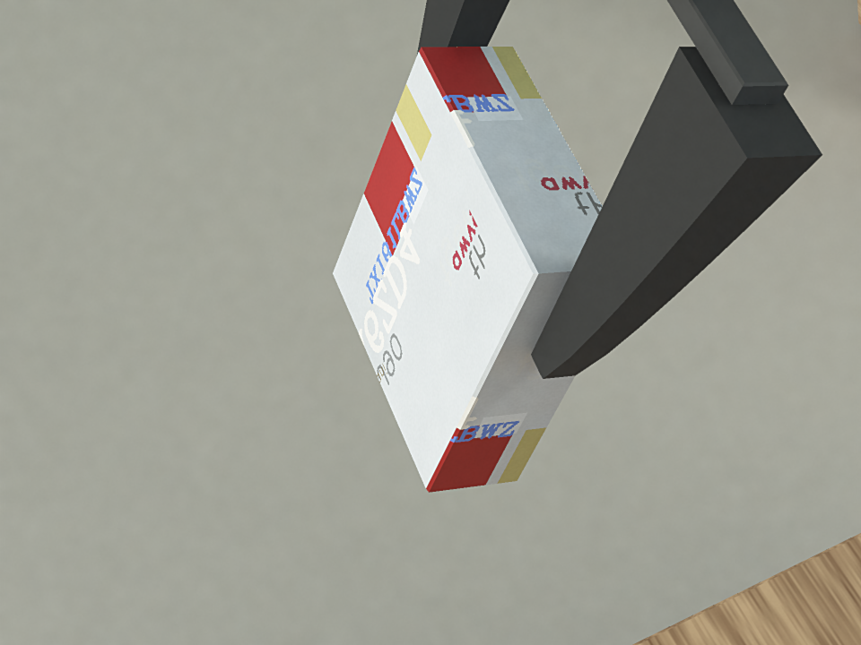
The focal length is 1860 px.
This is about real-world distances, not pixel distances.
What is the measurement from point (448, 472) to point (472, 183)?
79 mm

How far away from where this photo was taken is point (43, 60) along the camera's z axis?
1.878 meters

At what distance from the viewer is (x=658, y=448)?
1429 mm

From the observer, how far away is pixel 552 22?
5.745ft

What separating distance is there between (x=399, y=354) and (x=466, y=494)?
0.962 m

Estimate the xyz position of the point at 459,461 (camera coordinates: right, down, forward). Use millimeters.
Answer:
(7, 36, 474)

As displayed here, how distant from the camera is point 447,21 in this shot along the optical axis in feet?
1.535

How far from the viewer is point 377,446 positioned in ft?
4.883

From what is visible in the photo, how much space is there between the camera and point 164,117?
1.785m

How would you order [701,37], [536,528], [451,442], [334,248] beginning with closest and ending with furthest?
[701,37] → [451,442] → [536,528] → [334,248]

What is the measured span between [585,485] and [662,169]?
105.2 cm

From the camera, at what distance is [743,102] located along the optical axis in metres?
0.366

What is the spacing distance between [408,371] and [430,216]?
0.044m

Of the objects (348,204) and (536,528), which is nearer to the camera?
(536,528)

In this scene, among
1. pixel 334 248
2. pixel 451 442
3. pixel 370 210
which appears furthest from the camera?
pixel 334 248

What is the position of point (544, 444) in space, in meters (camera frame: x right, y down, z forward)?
(0.090, 0.096, 1.454)

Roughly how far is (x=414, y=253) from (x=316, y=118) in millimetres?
1279

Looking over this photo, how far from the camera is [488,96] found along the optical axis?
0.461m

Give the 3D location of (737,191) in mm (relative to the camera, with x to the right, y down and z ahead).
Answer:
(61, -26, 369)

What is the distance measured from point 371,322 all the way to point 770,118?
163mm

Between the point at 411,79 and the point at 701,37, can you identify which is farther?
the point at 411,79

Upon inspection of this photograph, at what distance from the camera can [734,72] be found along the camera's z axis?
0.364m
